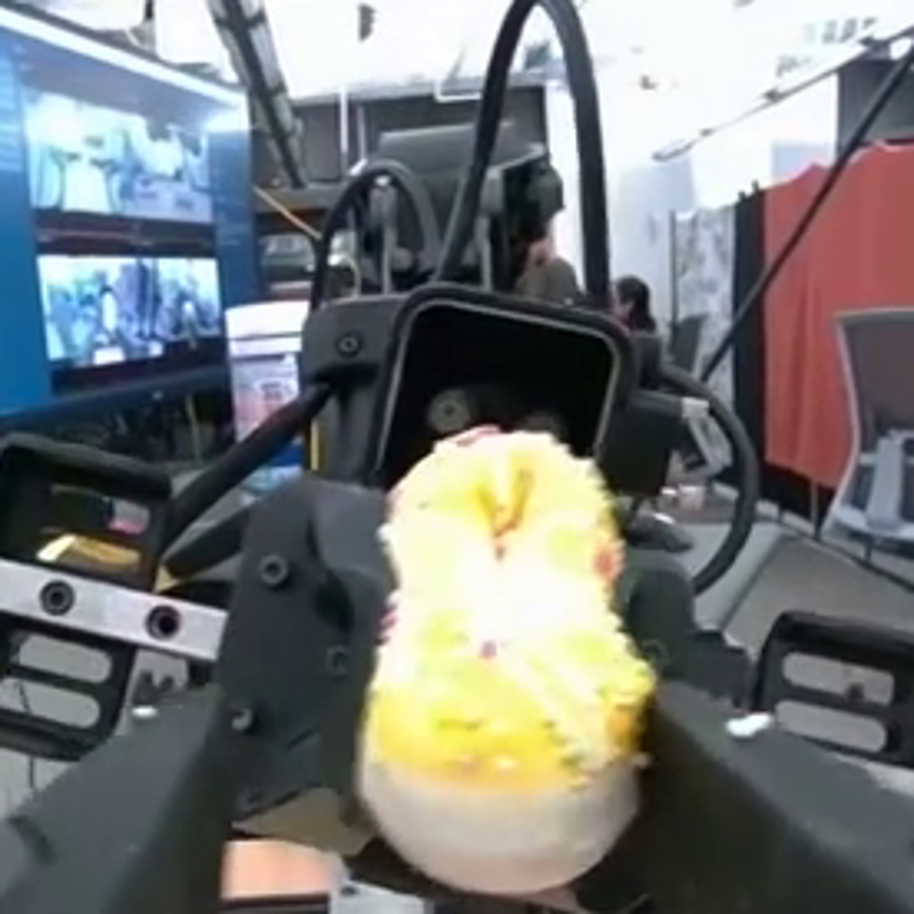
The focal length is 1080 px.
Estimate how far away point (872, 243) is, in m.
3.635
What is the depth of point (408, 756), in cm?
9.7
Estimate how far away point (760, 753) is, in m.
0.085
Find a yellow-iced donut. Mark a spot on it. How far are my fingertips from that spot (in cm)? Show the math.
Where the fingertips would meet: pixel (420, 708), depth ≈ 11.0 cm
Yellow-iced donut: pixel (514, 680), depth ≈ 9.6 cm
Ahead = object depth - fingertip depth = 9.6 - 11.0 = -1.4 cm
Right of the fingertips ≈ 0.7 cm
Down from the fingertips ≈ -0.5 cm
Straight-line distance = √(ahead² + right² + down²) = √((-1.4)² + 0.7² + (-0.5)²) = 1.6 cm
